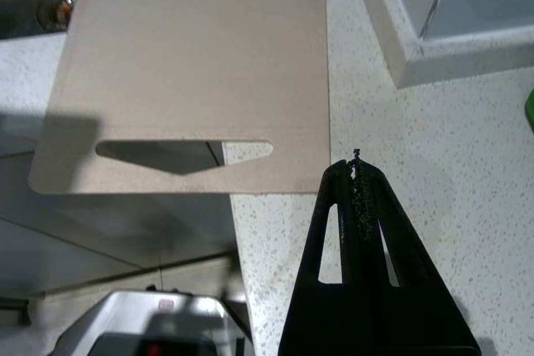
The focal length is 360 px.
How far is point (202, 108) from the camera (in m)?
0.32
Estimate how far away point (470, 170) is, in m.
0.32
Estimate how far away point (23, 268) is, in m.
0.76
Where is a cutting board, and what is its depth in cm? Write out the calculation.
Location: (194, 63)
Endpoints: (54, 87), (327, 87)
Span in the image = 327 - 54 = 273 px
Physical span: about 24.9 cm
Depth = focal length * physical span / span in the image = 360 * 24.9 / 273 = 32.8 cm
